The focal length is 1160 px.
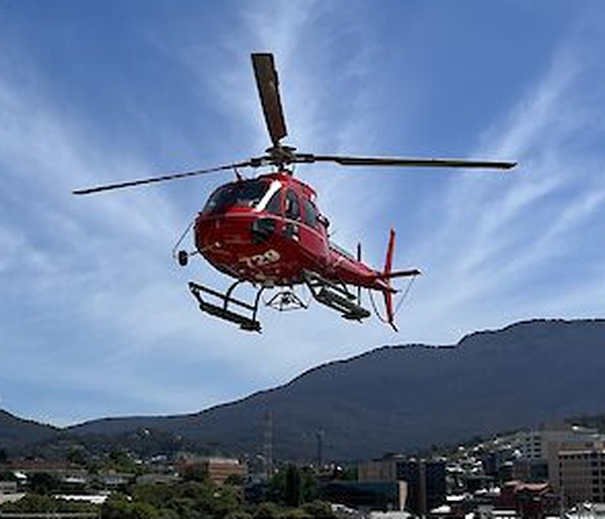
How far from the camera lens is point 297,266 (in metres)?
42.3

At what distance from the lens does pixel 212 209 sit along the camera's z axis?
132ft

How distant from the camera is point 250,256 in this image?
40461 millimetres

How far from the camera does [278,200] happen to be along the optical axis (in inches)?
1606

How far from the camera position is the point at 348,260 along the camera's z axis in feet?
155

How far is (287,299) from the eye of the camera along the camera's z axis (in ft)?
147

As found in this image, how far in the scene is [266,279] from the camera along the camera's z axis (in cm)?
4293

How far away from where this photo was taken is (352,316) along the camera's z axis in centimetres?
4761
